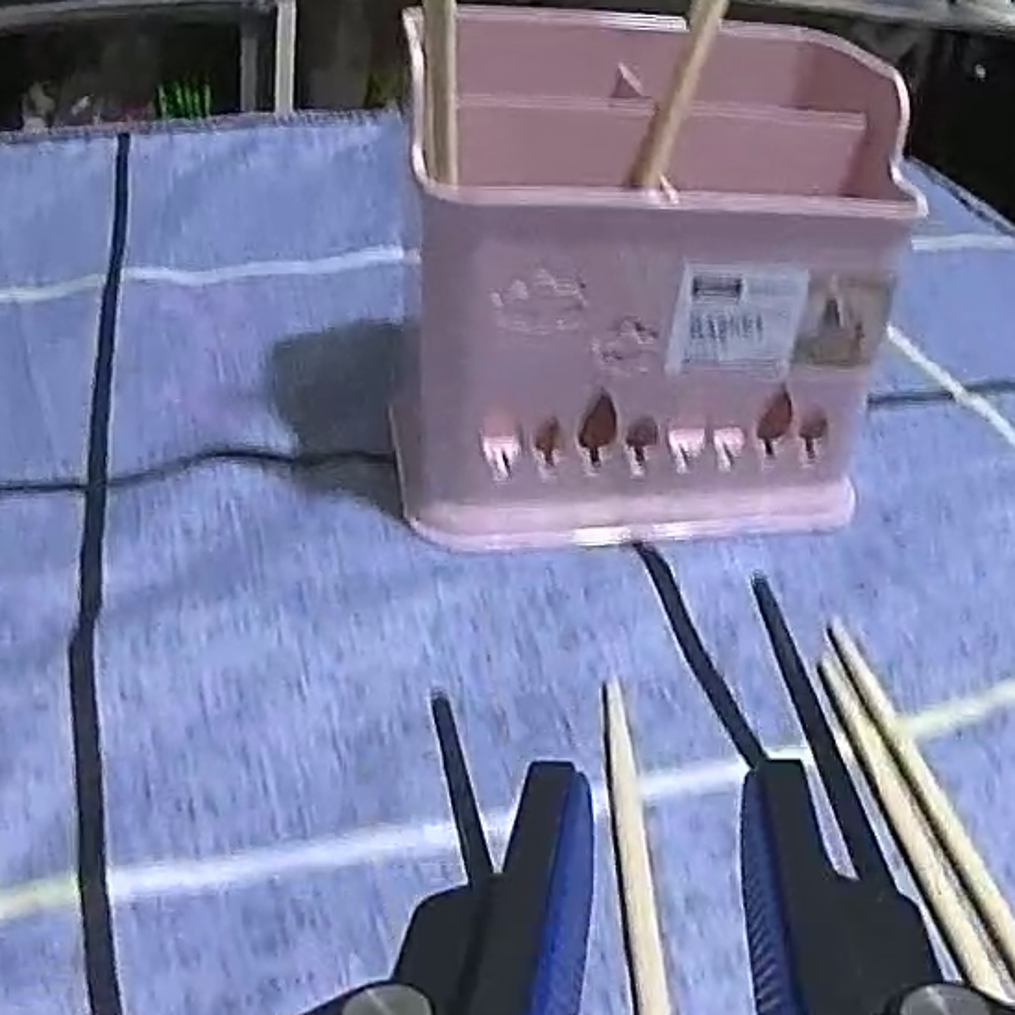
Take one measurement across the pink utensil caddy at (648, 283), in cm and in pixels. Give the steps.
True size ≈ 13.6 cm
Opposite edges: (421, 276), (894, 292)
Apparent size = √((894 − 421)² + (292 − 276)²) = 473 px
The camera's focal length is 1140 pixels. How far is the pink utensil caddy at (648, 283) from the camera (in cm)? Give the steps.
Depth = focal length × true size / apparent size = 1140 × 13.6 / 473 = 32.8 cm
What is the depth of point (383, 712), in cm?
27.2
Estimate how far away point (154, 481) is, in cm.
32.8
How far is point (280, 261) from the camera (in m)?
0.469
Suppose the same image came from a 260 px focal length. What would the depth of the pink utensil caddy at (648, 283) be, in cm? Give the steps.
Depth = focal length × true size / apparent size = 260 × 13.6 / 473 = 7.5 cm
